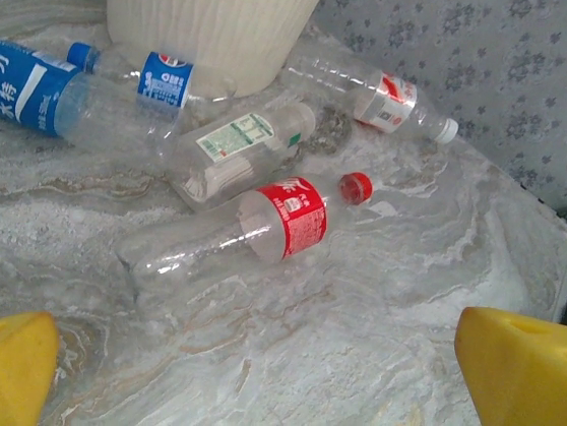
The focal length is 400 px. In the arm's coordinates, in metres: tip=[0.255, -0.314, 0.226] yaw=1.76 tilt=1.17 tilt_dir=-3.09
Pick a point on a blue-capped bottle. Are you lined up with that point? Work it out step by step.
Blue-capped bottle: at (197, 89)
Spot straight below the gripper: below the image
Offset right in the image ≈ -0.005 m
Offset up in the image ≈ 0.307 m
Image right, in the arm's axes = (cos(yaw), sin(yaw)) = (cos(1.76), sin(1.76)) = (-0.188, 0.982)
Image up, in the arm's axes = (-sin(yaw), cos(yaw)) = (-0.982, -0.188)
Move = offset right × image right + offset up × image up = -0.005 × (-0.188, 0.982) + 0.307 × (-0.982, -0.188) = (-0.301, -0.063) m
New position = tip + move = (0.255, -0.314) + (-0.301, -0.063) = (-0.046, -0.377) m
Length of the move = √((-0.301)² + (-0.063)²) = 0.308 m
Lined up (within 0.02 m)? 0.308 ≥ 0.02, so no
